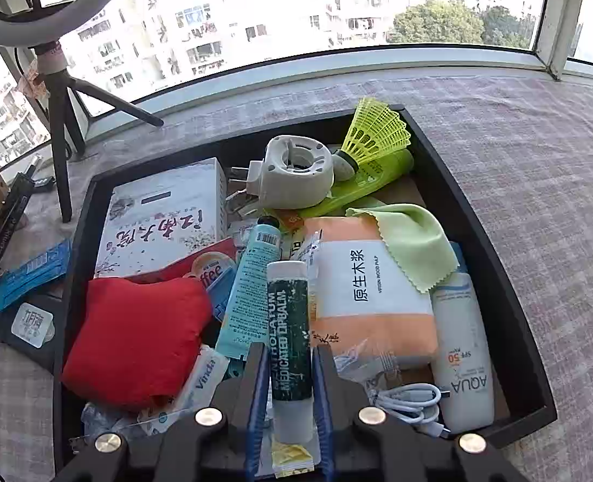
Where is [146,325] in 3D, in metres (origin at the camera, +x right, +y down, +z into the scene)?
(-0.100, 0.055, 0.200)

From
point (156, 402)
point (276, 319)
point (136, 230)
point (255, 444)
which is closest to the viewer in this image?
point (255, 444)

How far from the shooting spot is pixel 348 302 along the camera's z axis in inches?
7.93

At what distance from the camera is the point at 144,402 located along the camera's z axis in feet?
0.554

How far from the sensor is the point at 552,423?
0.175m

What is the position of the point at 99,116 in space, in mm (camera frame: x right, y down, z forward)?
(-316, -208, 447)

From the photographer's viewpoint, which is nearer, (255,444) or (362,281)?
(255,444)

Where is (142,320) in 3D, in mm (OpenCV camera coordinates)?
(-104, 52, 204)

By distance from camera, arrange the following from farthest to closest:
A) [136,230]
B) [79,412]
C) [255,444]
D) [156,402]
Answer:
[136,230]
[79,412]
[156,402]
[255,444]

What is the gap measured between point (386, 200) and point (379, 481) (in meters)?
0.274

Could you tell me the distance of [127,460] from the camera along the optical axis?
0.057 metres

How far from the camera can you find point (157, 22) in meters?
0.366

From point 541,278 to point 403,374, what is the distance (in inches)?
6.78

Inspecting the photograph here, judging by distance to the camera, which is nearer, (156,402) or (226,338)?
(156,402)

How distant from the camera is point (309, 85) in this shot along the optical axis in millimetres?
445

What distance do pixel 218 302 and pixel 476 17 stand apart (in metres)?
0.608

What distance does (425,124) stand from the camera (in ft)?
1.228

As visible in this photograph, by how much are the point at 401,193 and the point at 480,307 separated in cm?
13.6

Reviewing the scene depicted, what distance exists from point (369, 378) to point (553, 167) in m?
0.362

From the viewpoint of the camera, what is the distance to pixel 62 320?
0.729 feet

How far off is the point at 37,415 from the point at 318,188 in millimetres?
338

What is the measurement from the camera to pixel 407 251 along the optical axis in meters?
0.217

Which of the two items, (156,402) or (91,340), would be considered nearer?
(156,402)
